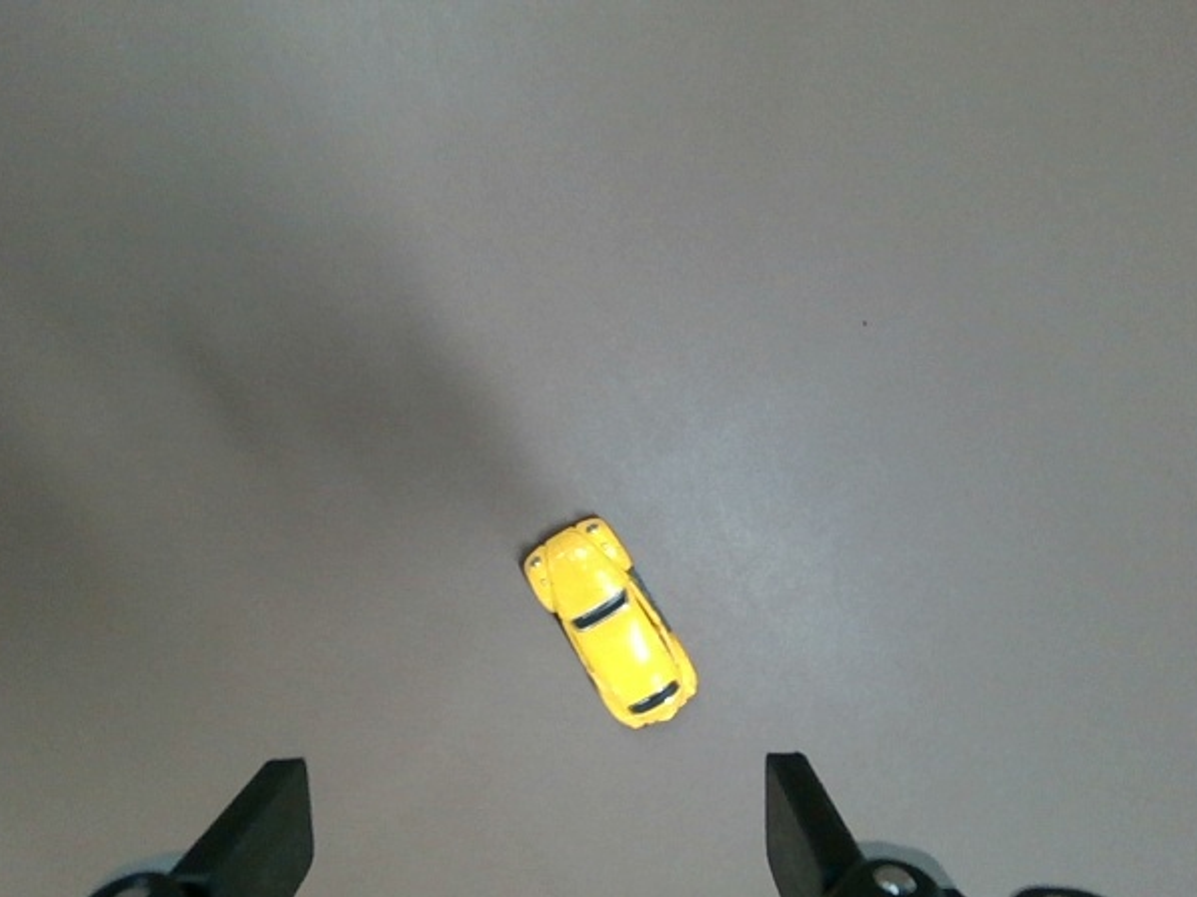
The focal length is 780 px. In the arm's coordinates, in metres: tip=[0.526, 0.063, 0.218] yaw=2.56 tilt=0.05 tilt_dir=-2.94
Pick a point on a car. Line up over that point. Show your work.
Car: pixel (583, 579)
Spot straight below the gripper: (550, 579)
Gap right in the picture ≈ 0.015 m
Gap up in the picture ≈ 0.000 m
Picture right, in the arm's axes = (cos(yaw), sin(yaw)) = (cos(2.56), sin(2.56)) = (-0.836, 0.549)
Picture up, in the arm's axes = (-sin(yaw), cos(yaw)) = (-0.549, -0.836)
Move = gap right · picture right + gap up · picture up = 0.015 · (-0.836, 0.549) + 0.000 · (-0.549, -0.836) = (-0.013, 0.008) m
Target = tip + move = (0.526, 0.063) + (-0.013, 0.008) = (0.513, 0.071) m
Distance to move = √((-0.013)² + 0.008²) = 0.015 m
Lined up before moving (within 0.02 m)? 0.015 < 0.02, so yes
